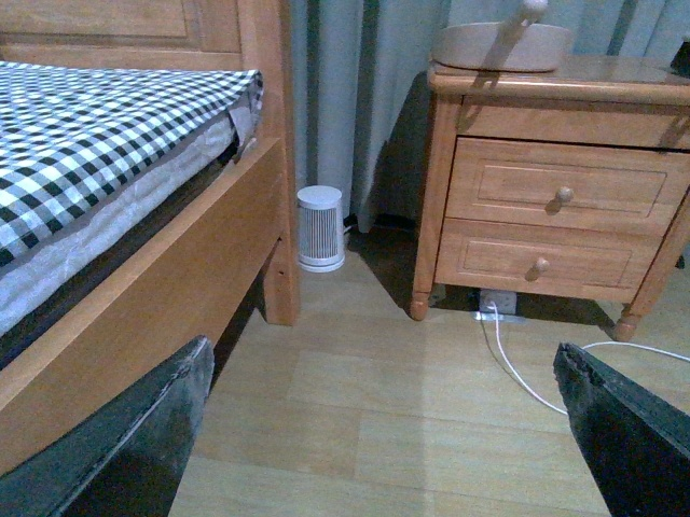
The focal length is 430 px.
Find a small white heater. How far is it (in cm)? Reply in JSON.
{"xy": [320, 226], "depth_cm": 98.6}
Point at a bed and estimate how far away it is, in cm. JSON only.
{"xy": [109, 129], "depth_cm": 33.5}
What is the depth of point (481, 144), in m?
0.709
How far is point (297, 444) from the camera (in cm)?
67.4
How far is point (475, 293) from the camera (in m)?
1.001
